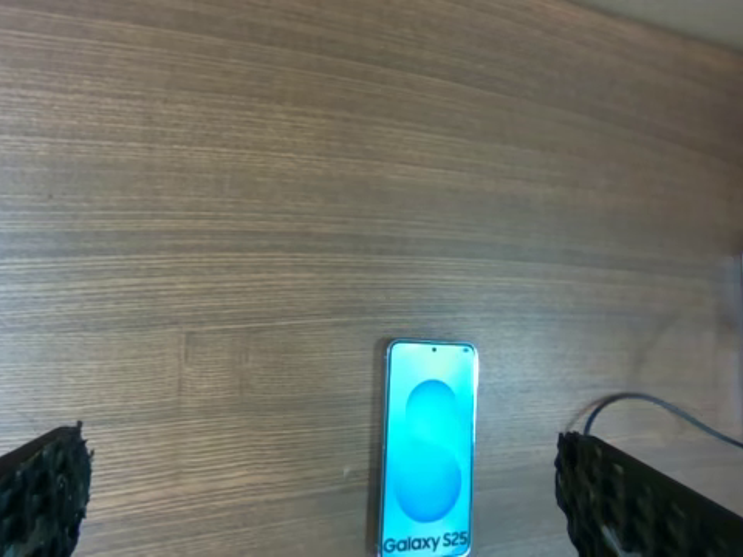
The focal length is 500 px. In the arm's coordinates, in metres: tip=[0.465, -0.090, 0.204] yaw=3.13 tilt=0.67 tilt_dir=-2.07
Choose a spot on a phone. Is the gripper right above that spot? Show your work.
Phone: at (432, 365)
Spot straight below the gripper: (201, 376)
Error right in the image ≈ 0.153 m
Error up in the image ≈ 0.006 m
Image right, in the arm's axes = (cos(yaw), sin(yaw)) = (cos(3.13), sin(3.13)) = (-1.000, 0.012)
Image up, in the arm's axes = (-sin(yaw), cos(yaw)) = (-0.012, -1.000)
Move = error right * image right + error up * image up = 0.153 * (-1.000, 0.012) + 0.006 * (-0.012, -1.000) = (-0.153, -0.004) m
Goal = tip + move = (0.465, -0.090) + (-0.153, -0.004) = (0.312, -0.094) m
Length of the move = sqrt((-0.153)^2 + (-0.004)^2) = 0.153 m
Lined up (within 0.02 m)? 0.153 >= 0.02, so no
